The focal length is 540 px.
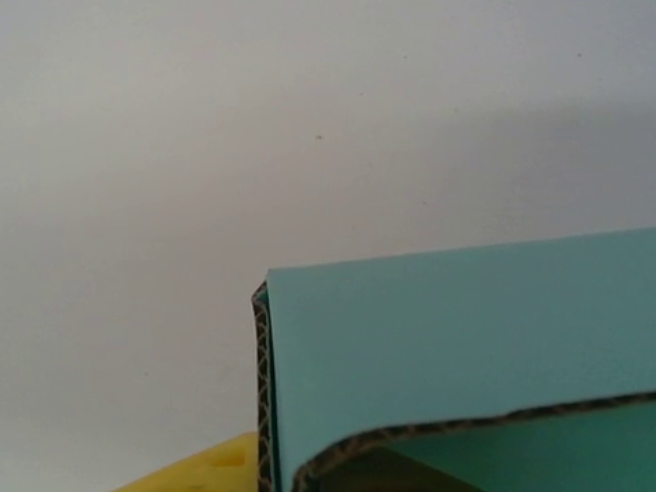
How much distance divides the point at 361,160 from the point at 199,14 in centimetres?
12.6

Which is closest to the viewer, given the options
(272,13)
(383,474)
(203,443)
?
(383,474)

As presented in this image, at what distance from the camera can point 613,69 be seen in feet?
0.642

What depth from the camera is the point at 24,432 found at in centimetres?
20.9

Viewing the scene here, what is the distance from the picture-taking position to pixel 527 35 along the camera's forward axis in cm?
21.0

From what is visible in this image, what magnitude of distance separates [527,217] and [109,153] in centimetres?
18.5

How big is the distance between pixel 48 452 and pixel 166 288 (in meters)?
0.080

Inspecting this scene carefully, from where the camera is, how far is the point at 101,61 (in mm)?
274

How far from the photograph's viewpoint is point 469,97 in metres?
0.208

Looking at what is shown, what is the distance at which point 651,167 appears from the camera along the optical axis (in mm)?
181

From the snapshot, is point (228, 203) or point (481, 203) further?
point (228, 203)

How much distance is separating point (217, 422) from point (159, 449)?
25 millimetres

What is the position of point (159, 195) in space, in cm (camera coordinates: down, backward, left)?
(-2.3, -23.4, 7.5)

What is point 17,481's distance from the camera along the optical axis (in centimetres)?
20.2

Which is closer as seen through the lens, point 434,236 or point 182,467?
point 182,467

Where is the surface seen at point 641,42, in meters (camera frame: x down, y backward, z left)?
(-0.070, -0.197, -0.107)

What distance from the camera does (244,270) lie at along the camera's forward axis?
8.18 inches

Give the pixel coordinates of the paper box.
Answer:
(489, 330)
